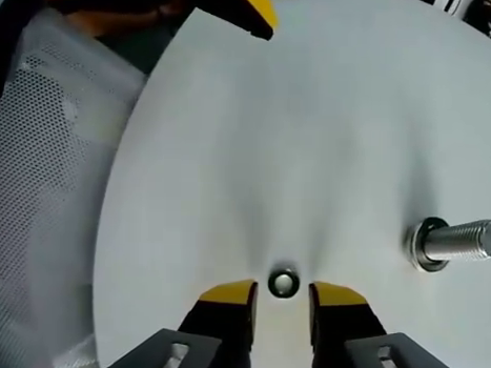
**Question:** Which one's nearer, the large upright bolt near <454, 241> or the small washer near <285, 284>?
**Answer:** The large upright bolt.

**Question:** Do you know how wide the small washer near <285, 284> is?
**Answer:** Approximately 0.018 meters.

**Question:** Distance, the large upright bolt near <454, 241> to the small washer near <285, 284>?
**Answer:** Approximately 0.099 meters.

